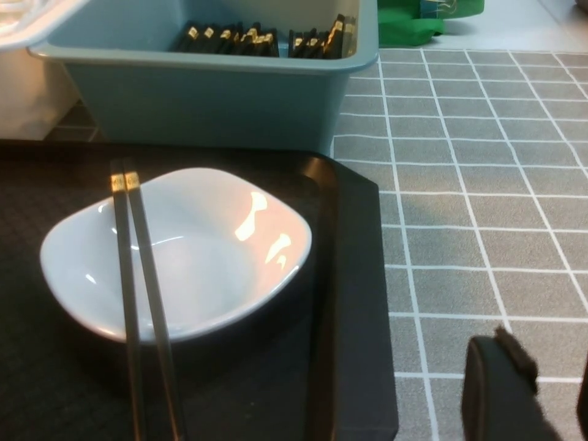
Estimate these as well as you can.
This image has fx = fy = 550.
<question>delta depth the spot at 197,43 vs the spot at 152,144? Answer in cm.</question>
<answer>11.5cm</answer>
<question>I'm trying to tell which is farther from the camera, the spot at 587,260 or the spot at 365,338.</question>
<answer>The spot at 587,260</answer>
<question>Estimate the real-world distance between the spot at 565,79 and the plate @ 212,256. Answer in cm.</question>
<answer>36.4cm</answer>
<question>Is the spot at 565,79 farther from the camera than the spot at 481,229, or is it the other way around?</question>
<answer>The spot at 565,79</answer>
